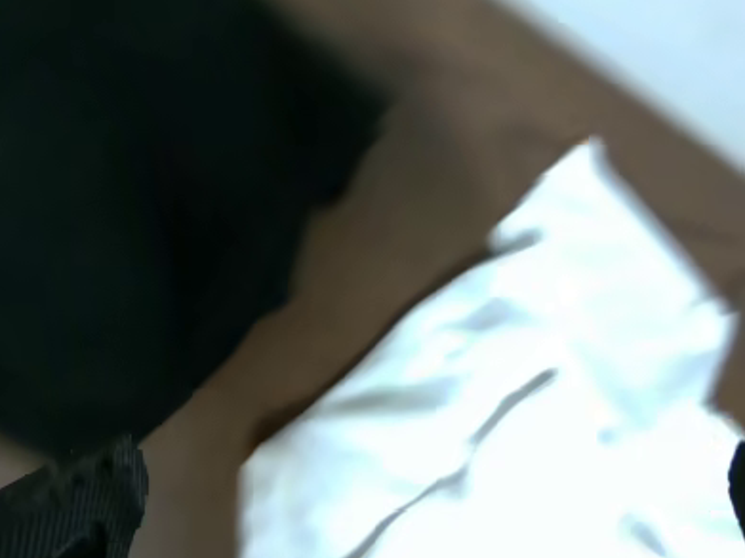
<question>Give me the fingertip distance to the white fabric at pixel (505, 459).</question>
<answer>~263 mm.</answer>
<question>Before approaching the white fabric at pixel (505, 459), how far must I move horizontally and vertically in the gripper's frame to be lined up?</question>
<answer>36 mm right, 185 mm down.</answer>
